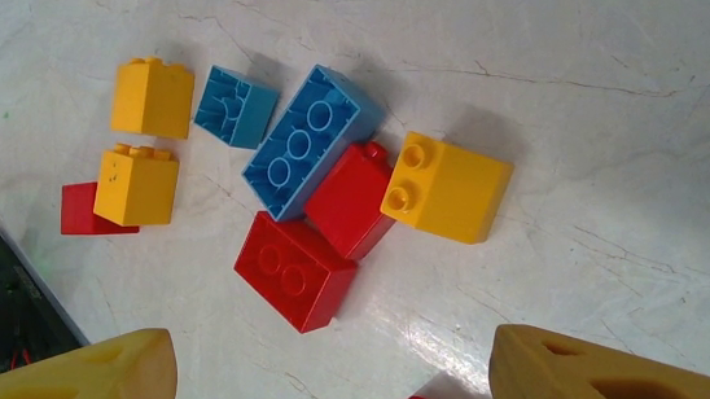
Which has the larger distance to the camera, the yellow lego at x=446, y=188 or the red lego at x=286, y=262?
red lego
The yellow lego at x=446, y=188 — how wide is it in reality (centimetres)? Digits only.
4.0
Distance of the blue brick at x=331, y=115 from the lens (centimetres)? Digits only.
21.1
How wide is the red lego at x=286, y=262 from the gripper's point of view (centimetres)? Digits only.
5.1
